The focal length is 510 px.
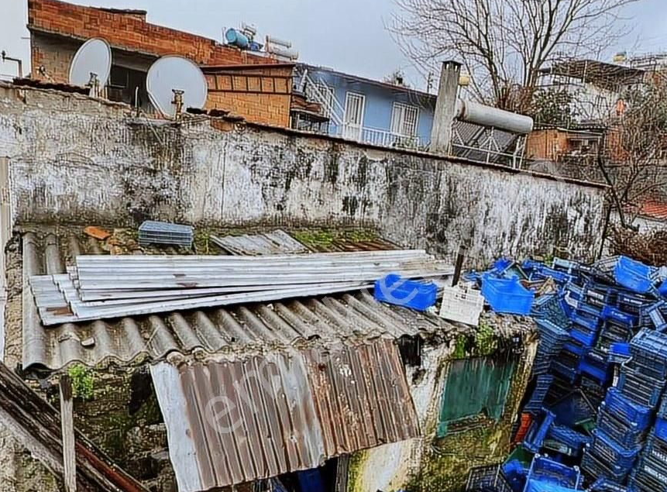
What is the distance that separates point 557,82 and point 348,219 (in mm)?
18216

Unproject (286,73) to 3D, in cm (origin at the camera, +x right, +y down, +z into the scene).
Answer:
(-94, -374, 1217)

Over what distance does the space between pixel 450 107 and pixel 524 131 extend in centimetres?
353

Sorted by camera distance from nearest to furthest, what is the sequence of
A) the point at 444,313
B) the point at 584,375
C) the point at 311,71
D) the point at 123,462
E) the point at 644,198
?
the point at 123,462 < the point at 444,313 < the point at 584,375 < the point at 644,198 < the point at 311,71

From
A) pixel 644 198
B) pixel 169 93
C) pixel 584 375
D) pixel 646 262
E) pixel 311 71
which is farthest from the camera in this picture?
pixel 311 71

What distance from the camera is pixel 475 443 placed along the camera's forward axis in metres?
5.64

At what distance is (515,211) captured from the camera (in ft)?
32.2

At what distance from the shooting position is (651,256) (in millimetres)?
10550

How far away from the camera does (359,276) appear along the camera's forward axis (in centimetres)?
609

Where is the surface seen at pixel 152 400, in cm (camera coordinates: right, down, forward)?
(-132, 118, 388)

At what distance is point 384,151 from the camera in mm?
8312

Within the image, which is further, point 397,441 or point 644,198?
point 644,198

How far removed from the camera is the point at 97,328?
4462mm

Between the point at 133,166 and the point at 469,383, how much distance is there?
4951 mm

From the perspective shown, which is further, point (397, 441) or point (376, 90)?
point (376, 90)

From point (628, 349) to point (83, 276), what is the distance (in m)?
6.10

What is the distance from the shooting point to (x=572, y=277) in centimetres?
753

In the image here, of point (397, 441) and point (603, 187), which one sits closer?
point (397, 441)

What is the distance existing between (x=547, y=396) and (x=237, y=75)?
9227 mm

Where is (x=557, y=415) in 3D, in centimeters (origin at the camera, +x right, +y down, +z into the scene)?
(335, 253, 694)

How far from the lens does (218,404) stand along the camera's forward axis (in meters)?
3.83

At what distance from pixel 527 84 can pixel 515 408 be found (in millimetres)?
16932

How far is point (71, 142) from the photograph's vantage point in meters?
6.64
